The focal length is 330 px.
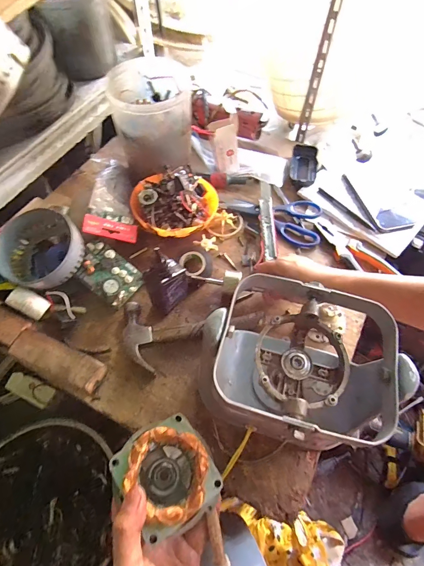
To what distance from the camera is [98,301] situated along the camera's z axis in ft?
1.71

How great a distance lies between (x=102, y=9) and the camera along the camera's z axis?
23.27 inches

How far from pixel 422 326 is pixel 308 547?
0.47 meters

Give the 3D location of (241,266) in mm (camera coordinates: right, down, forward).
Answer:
(51, -28, 556)

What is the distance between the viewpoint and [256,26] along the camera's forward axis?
649 millimetres

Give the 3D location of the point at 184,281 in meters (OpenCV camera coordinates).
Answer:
(-0.042, -0.002, 0.496)

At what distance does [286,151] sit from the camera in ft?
2.31

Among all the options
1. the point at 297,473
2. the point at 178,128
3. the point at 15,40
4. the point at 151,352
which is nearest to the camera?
the point at 15,40

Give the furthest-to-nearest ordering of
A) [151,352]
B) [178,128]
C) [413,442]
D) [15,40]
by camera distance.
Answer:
[413,442]
[178,128]
[151,352]
[15,40]

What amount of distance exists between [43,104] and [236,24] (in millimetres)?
424

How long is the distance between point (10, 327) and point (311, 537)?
2.057 ft

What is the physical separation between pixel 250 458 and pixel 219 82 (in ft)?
2.72

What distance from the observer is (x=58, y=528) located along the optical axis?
1.720 feet

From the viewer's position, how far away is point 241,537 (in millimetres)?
443

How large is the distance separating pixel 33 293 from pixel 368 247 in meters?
0.55

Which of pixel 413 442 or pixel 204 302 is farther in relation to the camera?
pixel 413 442

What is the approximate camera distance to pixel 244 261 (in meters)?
0.56

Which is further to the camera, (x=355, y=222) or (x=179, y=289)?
(x=355, y=222)

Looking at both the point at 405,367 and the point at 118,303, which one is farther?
the point at 118,303

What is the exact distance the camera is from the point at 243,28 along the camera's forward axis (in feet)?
2.19

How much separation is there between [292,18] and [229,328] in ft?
1.99

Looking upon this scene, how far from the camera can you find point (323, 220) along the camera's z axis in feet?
2.01

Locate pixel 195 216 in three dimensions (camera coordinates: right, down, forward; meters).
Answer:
(-0.028, -0.111, 0.545)
